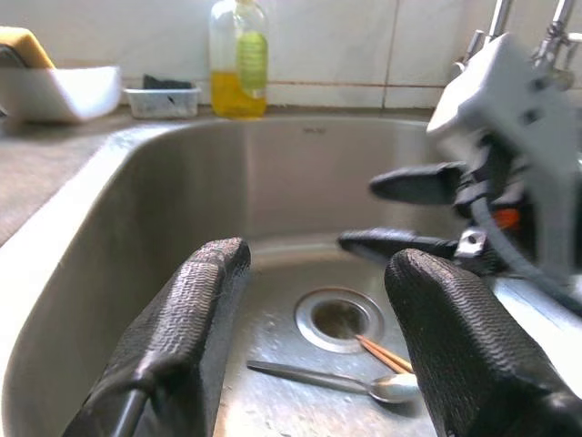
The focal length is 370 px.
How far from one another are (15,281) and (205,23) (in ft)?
1.306

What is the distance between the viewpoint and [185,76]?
467mm

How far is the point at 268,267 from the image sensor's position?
503 millimetres

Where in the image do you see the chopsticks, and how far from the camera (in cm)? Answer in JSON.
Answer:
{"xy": [382, 353], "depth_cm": 39.0}

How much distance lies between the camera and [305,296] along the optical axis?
1.532 ft

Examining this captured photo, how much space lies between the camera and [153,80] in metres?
0.450

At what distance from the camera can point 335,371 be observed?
367 millimetres

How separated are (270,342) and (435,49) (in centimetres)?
45.2

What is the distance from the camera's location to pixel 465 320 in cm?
6.7

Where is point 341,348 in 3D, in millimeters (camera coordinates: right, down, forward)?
(53, 140, 398)

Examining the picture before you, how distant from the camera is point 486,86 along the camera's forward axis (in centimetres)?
14.0

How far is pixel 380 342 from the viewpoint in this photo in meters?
0.406

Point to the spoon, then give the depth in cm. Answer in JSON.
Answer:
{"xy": [350, 381], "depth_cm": 35.6}

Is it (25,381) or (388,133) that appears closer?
(25,381)

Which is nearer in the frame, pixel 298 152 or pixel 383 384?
pixel 383 384

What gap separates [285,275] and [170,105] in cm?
25.2

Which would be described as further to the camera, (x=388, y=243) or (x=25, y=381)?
(x=388, y=243)

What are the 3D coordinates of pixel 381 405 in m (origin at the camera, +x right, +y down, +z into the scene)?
(0.081, 0.170, 0.334)

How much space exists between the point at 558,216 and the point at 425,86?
1.463ft
